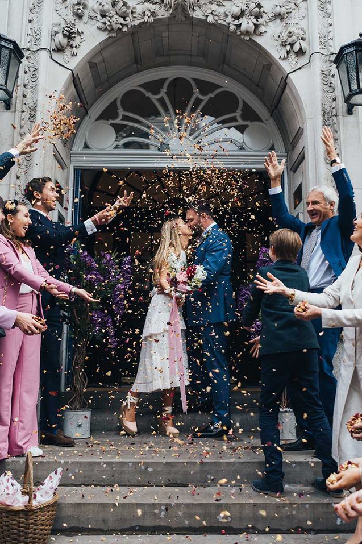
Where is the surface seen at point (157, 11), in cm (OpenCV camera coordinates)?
(-28, -306, 621)

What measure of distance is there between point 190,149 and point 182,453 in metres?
4.10

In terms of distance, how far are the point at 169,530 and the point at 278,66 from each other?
5.04 metres

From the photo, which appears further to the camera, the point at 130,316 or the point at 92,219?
the point at 130,316

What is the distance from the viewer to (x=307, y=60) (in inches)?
240

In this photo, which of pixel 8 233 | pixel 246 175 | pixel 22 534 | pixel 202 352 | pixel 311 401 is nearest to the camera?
pixel 22 534

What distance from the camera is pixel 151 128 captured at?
701cm

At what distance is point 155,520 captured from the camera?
11.6ft

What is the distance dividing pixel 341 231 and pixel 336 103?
2132 mm

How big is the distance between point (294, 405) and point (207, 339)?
4.28ft

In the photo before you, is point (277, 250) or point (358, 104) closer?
point (277, 250)

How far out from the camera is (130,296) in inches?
313

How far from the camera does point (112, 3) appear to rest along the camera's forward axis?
6171 mm

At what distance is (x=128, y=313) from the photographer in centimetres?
795

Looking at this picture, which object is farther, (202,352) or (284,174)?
(284,174)

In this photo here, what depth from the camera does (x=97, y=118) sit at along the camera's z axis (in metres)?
7.00

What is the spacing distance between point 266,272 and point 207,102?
3934 mm

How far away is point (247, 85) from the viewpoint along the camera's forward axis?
7001 millimetres

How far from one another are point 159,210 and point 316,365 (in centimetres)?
551

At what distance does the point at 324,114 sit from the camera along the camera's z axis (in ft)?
19.2

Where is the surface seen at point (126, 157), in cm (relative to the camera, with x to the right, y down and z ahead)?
(-71, -148, 684)

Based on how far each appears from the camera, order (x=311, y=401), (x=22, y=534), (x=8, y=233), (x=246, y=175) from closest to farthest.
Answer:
(x=22, y=534) < (x=311, y=401) < (x=8, y=233) < (x=246, y=175)

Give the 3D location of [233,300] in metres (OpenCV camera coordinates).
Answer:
(0.53, 0.29, 5.38)
